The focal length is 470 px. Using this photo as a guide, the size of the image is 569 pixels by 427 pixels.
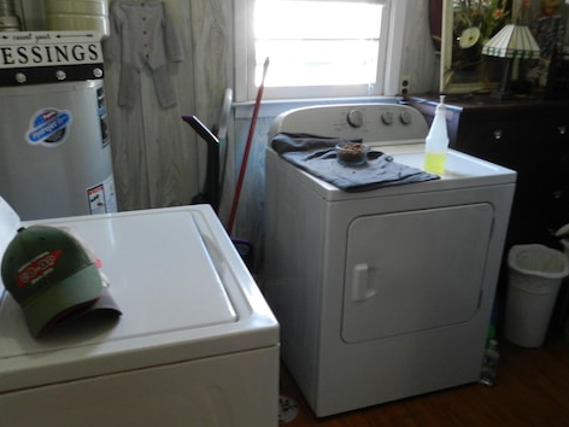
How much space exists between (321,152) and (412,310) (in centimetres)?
69

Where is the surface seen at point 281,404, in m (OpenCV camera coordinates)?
(-0.01, 0.76, 1.87)

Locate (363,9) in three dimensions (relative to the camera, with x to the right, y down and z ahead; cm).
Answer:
(40, -103, 243)

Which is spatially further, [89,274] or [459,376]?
[459,376]

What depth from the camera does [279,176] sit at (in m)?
1.91

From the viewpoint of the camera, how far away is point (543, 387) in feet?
6.56

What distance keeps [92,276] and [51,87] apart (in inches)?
35.1

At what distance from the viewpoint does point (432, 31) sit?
2.50 m

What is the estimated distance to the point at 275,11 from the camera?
7.44 ft

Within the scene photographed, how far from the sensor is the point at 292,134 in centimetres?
200

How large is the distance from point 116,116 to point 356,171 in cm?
113

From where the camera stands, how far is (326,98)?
8.09 ft

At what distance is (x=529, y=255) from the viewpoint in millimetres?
2347

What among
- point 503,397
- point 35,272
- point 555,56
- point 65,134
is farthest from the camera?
point 555,56

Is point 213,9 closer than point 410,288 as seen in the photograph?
No

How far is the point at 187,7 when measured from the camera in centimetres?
208

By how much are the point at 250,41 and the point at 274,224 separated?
89 centimetres

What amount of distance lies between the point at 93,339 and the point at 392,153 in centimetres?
153

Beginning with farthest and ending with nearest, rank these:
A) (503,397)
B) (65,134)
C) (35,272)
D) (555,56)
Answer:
1. (555,56)
2. (503,397)
3. (65,134)
4. (35,272)

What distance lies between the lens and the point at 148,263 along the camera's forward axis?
100 cm

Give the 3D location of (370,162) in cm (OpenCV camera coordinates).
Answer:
(32, -19, 176)

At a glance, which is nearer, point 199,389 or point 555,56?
point 199,389

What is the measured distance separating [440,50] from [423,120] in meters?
0.56
